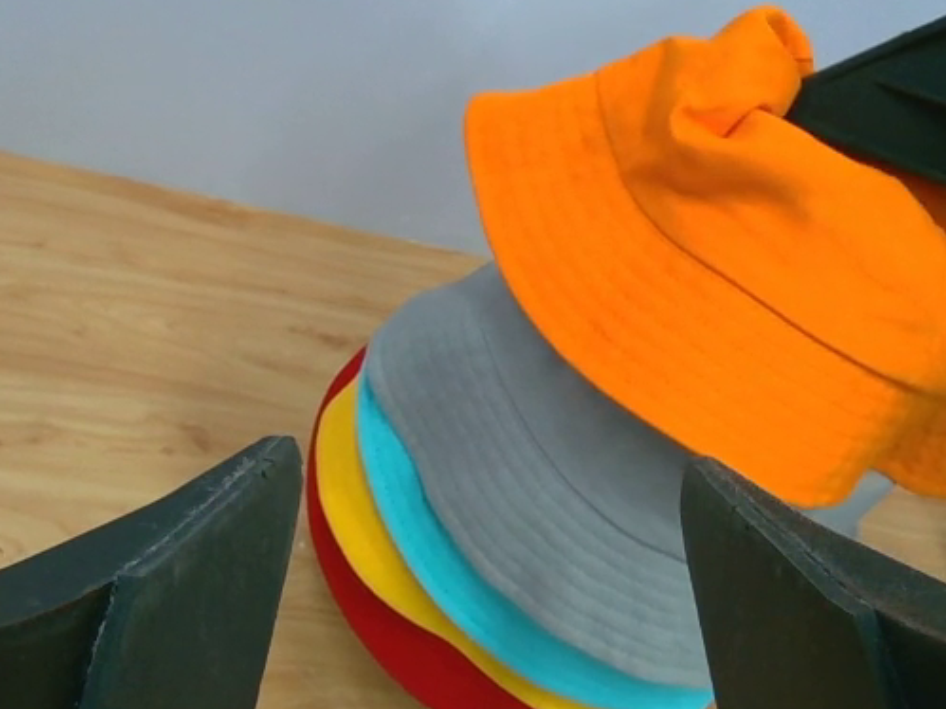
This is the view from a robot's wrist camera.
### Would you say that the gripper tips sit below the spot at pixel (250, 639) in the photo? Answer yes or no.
no

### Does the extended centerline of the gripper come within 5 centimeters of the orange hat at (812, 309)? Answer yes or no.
no

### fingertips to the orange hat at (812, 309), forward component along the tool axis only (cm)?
8.9 centimeters

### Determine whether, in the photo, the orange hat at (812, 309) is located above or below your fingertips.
above

